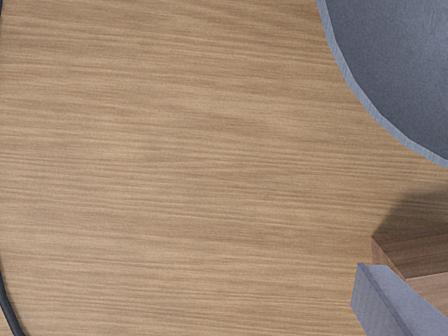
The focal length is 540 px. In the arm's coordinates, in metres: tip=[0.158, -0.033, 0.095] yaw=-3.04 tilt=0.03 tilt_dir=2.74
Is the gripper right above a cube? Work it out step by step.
Cube: at (421, 261)
Going straight down, the gripper lands at: (149, 96)
Offset right in the image ≈ 0.129 m
Offset up in the image ≈ -0.071 m
Image right, in the arm's axes = (cos(yaw), sin(yaw)) = (cos(-3.04), sin(-3.04)) = (-0.995, -0.101)
Image up, in the arm's axes = (-sin(yaw), cos(yaw)) = (0.101, -0.995)
Move = offset right × image right + offset up × image up = 0.129 × (-0.995, -0.101) + (-0.071) × (0.101, -0.995) = (-0.136, 0.058) m
New position = tip + move = (0.158, -0.033) + (-0.136, 0.058) = (0.022, 0.025) m
Distance to move = √((-0.136)² + 0.058²) = 0.148 m
Lined up (within 0.02 m)? 0.148 ≥ 0.02, so no
